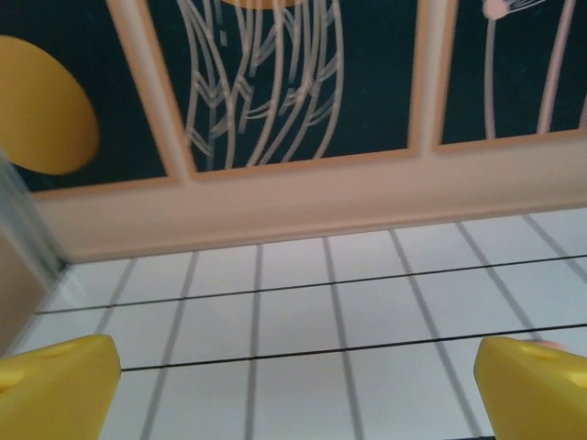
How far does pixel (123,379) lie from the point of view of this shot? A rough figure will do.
39 cm.
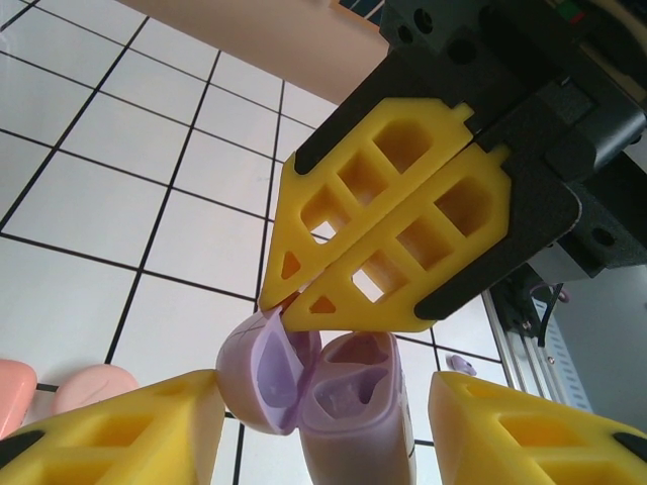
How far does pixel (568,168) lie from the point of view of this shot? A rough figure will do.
8 cm.
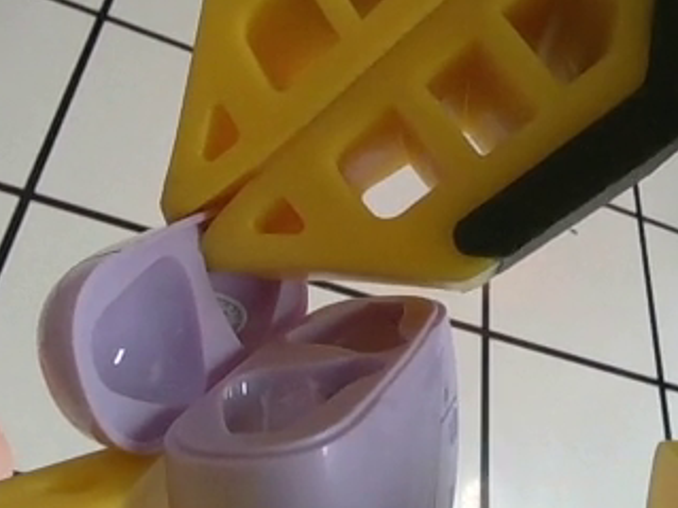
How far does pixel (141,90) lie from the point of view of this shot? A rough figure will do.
37 cm.
